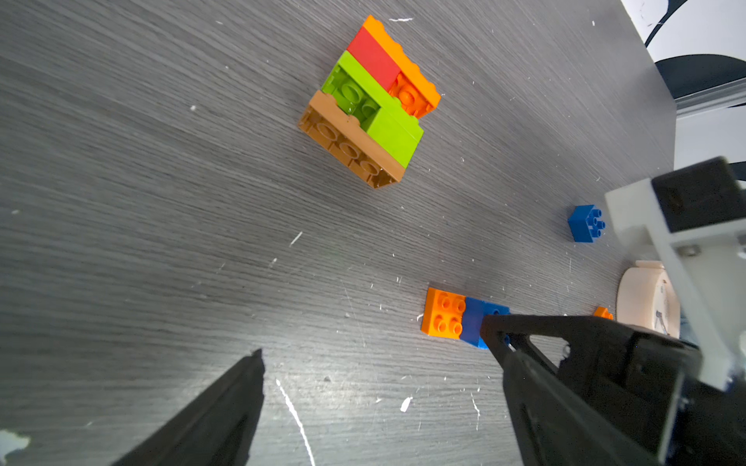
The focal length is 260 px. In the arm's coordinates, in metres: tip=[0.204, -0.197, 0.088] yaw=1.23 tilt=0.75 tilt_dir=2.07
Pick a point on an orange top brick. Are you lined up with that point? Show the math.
Orange top brick: at (410, 70)
Going straight down, the gripper lands at: (313, 321)
Offset right in the picture ≈ 0.049 m
Offset up in the picture ≈ 0.147 m
Picture right, in the arm's axes = (cos(yaw), sin(yaw)) = (cos(1.23), sin(1.23)) = (0.334, 0.942)
Picture up, in the arm's axes = (-sin(yaw), cos(yaw)) = (-0.942, 0.334)
Move = offset right * picture right + offset up * picture up = 0.049 * (0.334, 0.942) + 0.147 * (-0.942, 0.334) = (-0.122, 0.095) m
Target = tip + move = (0.204, -0.197) + (-0.122, 0.095) = (0.082, -0.102) m
Length of the move = sqrt((-0.122)^2 + 0.095^2) = 0.155 m
Lined up (within 0.02 m)? 0.155 >= 0.02, so no
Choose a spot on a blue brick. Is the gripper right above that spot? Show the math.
Blue brick: at (586, 224)
Going straight down, the gripper lands at: (313, 321)
Offset right in the picture ≈ 0.314 m
Offset up in the picture ≈ 0.065 m
Picture right, in the arm's axes = (cos(yaw), sin(yaw)) = (cos(1.23), sin(1.23)) = (0.334, 0.942)
Picture up, in the arm's axes = (-sin(yaw), cos(yaw)) = (-0.942, 0.334)
Move = offset right * picture right + offset up * picture up = 0.314 * (0.334, 0.942) + 0.065 * (-0.942, 0.334) = (0.044, 0.317) m
Target = tip + move = (0.204, -0.197) + (0.044, 0.317) = (0.248, 0.120) m
Length of the move = sqrt(0.044^2 + 0.317^2) = 0.320 m
Lined up (within 0.02 m)? 0.320 >= 0.02, so no
